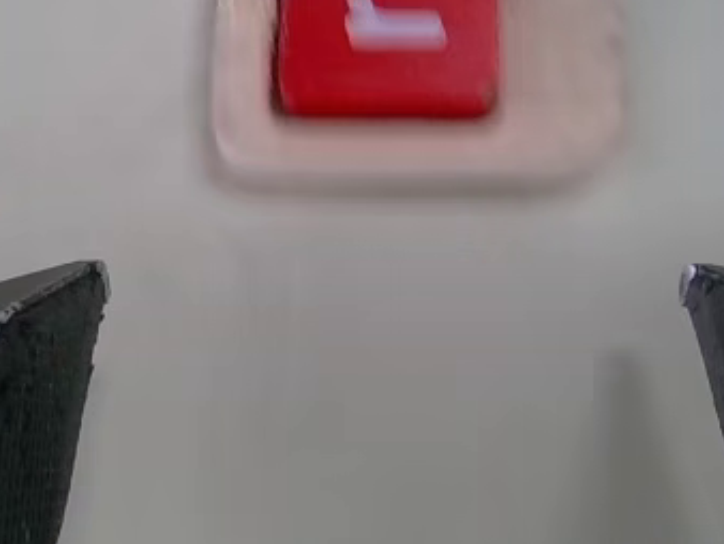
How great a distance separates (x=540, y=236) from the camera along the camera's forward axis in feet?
0.397

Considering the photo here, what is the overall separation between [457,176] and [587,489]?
4.6 centimetres

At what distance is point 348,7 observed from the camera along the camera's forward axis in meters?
0.119

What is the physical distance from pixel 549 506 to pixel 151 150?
0.075 metres

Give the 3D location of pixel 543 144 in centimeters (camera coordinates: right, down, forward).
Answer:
(2.6, -1.8, 12.1)

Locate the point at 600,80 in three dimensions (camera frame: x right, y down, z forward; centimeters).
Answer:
(3.5, -2.8, 12.4)

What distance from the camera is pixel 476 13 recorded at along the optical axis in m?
0.120

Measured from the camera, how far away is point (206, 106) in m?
0.126

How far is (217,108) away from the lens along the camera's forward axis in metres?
0.123

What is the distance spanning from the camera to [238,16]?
125 millimetres

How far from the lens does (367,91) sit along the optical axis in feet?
0.384

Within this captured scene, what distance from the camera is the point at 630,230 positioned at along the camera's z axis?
0.397 ft

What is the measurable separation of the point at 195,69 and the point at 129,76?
0.010 m

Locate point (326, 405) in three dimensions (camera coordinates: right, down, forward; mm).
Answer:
(-5, 18, 116)

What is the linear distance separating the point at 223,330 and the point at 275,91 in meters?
0.035

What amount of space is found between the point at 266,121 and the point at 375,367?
0.038 meters

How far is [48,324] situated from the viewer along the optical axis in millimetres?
82
